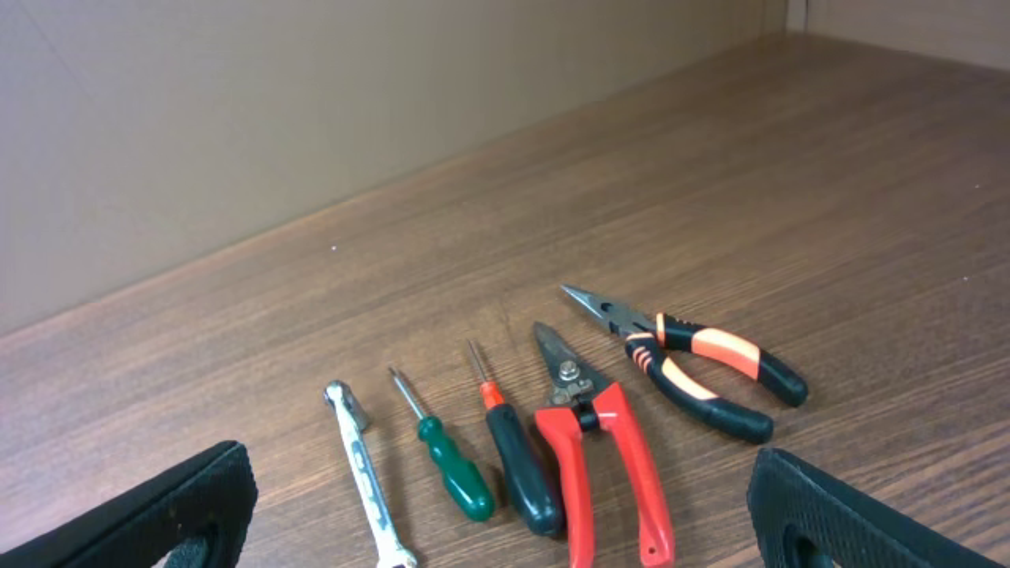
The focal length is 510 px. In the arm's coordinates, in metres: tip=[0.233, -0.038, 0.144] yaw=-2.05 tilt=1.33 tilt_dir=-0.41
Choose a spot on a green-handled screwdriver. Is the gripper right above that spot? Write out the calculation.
Green-handled screwdriver: pixel (467, 489)
Where the gripper would land: below the image
Error right in the image ≈ -0.057 m
Error up in the image ≈ 0.081 m
Image right, in the arm's axes = (cos(yaw), sin(yaw)) = (cos(-2.05), sin(-2.05)) = (-0.461, -0.887)
Image up, in the arm's axes = (-sin(yaw), cos(yaw)) = (0.887, -0.461)
Move = error right × image right + error up × image up = -0.057 × (-0.461, -0.887) + 0.081 × (0.887, -0.461) = (0.098, 0.013) m
Target = tip + move = (0.233, -0.038) + (0.098, 0.013) = (0.331, -0.025) m
Distance to move = √(0.098² + 0.013²) = 0.099 m
Lined up (within 0.02 m)? 0.099 ≥ 0.02, so no
